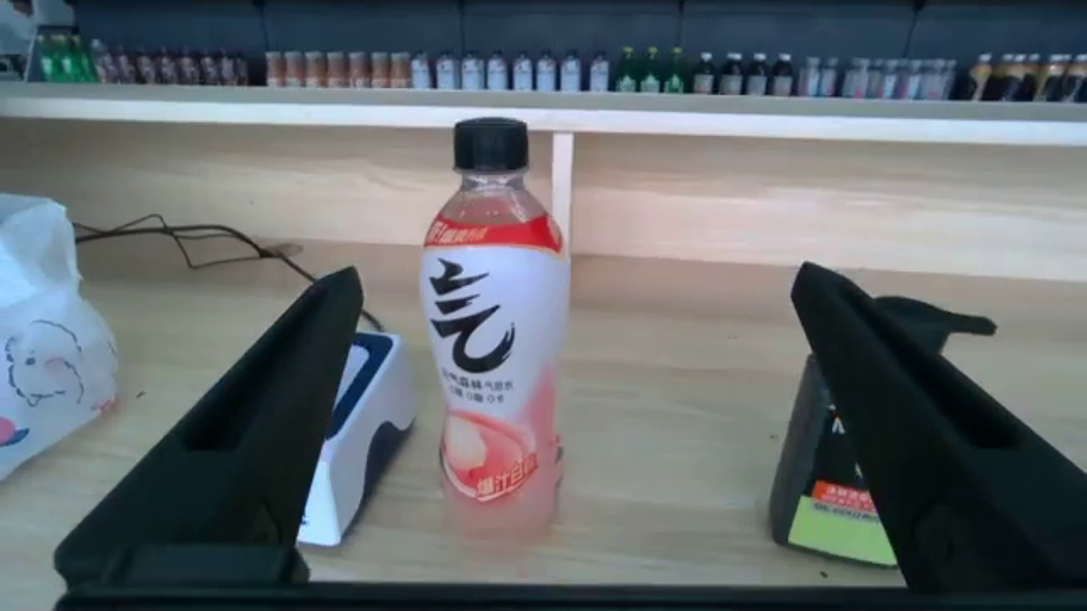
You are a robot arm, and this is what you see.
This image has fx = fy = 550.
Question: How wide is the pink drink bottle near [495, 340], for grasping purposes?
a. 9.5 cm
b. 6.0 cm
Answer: b

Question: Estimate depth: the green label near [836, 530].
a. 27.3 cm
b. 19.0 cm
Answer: a

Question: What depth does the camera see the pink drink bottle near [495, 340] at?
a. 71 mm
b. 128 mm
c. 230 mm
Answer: c

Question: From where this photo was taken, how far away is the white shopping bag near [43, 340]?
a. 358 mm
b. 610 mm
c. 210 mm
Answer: a

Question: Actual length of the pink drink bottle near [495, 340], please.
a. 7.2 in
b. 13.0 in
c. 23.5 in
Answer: a

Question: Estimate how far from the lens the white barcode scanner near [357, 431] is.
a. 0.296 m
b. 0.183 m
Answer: a

